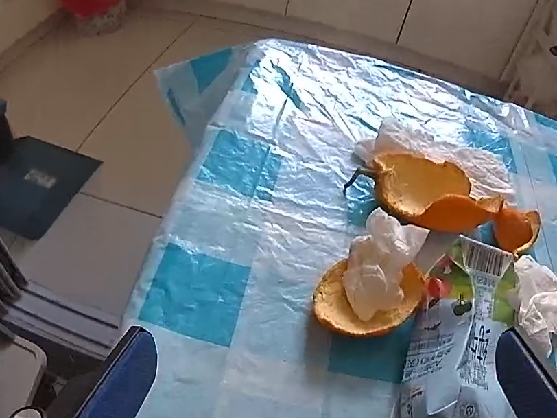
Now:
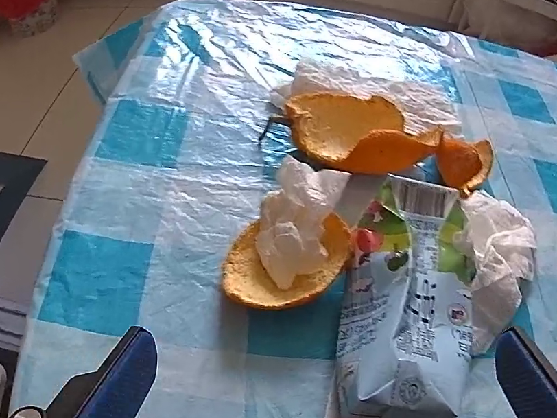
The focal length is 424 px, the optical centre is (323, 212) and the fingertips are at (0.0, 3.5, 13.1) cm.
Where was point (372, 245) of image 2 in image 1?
[441, 292]
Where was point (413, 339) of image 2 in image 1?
[471, 371]
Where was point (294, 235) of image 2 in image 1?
[380, 276]
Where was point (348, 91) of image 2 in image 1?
[425, 154]
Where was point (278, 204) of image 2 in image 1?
[366, 248]
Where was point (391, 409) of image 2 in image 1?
out of view
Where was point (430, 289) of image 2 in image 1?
[485, 333]
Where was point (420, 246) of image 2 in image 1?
[480, 297]
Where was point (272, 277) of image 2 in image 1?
[354, 309]
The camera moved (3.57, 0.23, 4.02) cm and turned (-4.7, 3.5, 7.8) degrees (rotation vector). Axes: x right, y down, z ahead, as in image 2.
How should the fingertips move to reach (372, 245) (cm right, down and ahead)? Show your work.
Match in image 1: (441, 292)
Lens distortion: too large to triangulate
Depth by eye ~ 20.7 cm
Right of the camera = (x - centre x) * depth / focal length = (372 - 323) * 20.7 / 424 = 2.4 cm
Down from the camera = (y - centre y) * depth / focal length = (245 - 212) * 20.7 / 424 = 1.6 cm
Offset = (right, down, depth) - fingertips = (2.4, 1.6, 20.7) - (0.0, 3.5, 13.1) = (2.4, -1.9, 7.6) cm
Between the fingers? no
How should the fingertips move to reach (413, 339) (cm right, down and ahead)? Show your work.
Match in image 1: (471, 371)
Lens distortion: too large to triangulate
Depth by eye ~ 16.8 cm
Right of the camera ~ 3.8 cm
Down from the camera ~ 5.3 cm
Offset = (right, down, depth) - fingertips = (3.8, 5.3, 16.8) - (0.0, 3.5, 13.1) = (3.8, 1.8, 3.7) cm
Between the fingers? no
